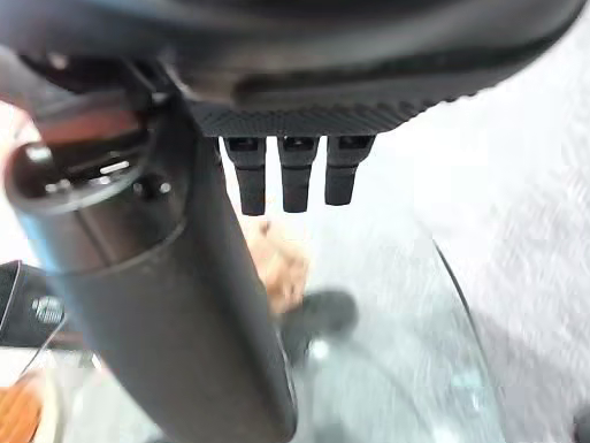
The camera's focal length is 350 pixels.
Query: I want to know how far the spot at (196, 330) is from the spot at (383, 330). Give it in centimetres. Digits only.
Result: 64.2
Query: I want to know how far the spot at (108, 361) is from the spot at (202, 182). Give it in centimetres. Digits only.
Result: 4.4
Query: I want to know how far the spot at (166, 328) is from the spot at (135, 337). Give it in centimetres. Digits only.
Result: 0.6
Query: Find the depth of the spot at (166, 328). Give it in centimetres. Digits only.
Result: 6.7
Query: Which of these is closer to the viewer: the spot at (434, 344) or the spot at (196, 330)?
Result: spot at (196, 330)
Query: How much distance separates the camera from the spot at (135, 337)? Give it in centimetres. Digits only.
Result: 6.6
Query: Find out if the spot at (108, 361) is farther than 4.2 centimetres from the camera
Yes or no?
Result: yes
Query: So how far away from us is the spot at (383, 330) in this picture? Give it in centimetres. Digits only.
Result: 65.7
